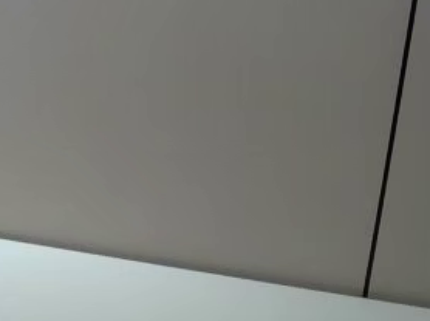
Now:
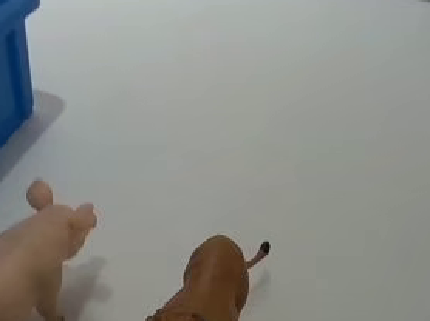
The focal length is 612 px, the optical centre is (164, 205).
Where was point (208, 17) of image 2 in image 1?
out of view
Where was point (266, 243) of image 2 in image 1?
out of view
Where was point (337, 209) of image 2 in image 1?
out of view
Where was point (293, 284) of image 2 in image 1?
out of view
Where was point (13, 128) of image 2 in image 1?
out of view
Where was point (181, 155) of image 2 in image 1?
out of view
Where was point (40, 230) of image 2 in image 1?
out of view
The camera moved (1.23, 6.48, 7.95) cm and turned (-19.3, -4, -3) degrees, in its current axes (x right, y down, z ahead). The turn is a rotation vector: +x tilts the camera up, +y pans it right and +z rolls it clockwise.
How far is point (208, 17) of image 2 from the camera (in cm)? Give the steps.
In image 1: out of view, so can't triangulate
Depth by eye ≈ 44.4 cm
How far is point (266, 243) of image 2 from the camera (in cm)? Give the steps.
In image 1: out of view, so can't triangulate
Depth by eye ≈ 27.4 cm
